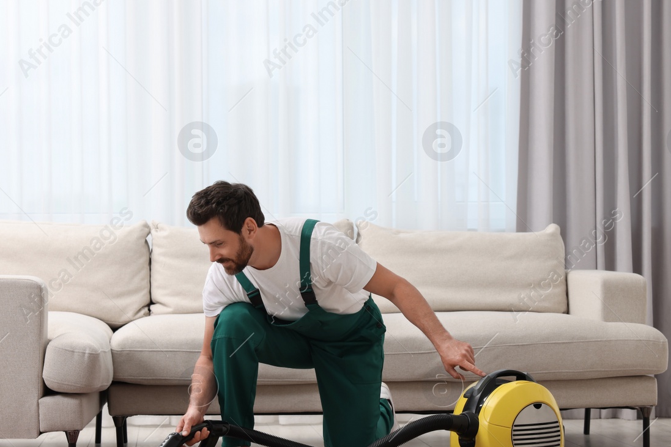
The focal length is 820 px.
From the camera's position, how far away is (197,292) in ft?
9.34

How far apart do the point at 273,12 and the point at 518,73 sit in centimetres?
107

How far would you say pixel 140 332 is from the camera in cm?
236

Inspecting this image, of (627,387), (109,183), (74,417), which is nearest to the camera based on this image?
(74,417)

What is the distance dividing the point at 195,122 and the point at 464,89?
115cm

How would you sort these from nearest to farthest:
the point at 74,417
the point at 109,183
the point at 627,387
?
1. the point at 74,417
2. the point at 627,387
3. the point at 109,183

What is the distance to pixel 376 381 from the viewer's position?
80.7 inches

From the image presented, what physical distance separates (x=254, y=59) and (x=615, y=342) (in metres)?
1.84

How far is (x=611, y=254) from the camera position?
11.5ft

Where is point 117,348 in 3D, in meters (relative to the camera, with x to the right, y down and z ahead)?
(-0.62, 0.36, 2.30)

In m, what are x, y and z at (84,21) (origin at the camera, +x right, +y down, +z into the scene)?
(-1.02, -0.82, 3.37)

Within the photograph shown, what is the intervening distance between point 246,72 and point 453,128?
905 millimetres

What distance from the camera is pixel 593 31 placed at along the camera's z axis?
352cm

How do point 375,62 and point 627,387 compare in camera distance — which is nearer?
point 627,387

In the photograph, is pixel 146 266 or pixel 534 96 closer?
pixel 146 266

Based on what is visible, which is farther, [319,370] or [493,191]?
[493,191]

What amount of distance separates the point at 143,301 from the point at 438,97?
1.53 m

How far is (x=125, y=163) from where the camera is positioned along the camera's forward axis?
132 inches

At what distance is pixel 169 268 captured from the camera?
288cm

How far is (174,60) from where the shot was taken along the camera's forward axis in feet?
11.1

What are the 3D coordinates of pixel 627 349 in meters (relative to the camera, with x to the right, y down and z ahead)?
(0.90, 0.39, 2.54)

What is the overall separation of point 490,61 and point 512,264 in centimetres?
100

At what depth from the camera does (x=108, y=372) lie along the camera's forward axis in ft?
7.10
